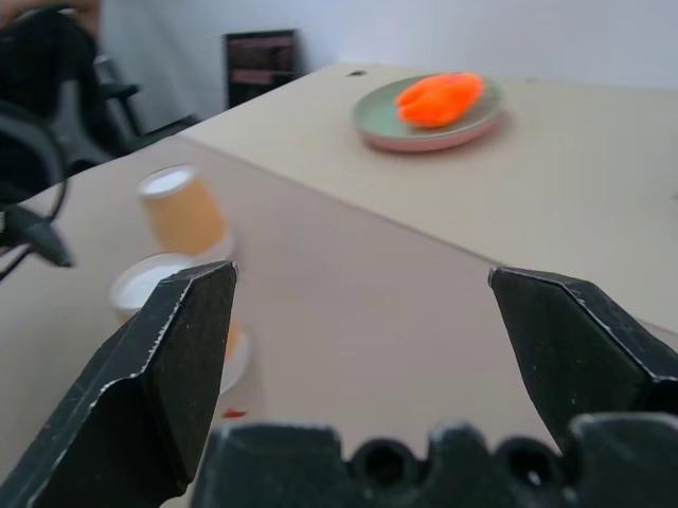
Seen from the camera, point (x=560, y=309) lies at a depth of 3 inches.
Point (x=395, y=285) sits 13 inches from the camera.
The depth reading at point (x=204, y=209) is 16 inches.
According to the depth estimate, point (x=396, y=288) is 13 inches from the camera.
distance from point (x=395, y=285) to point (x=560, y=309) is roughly 11 inches
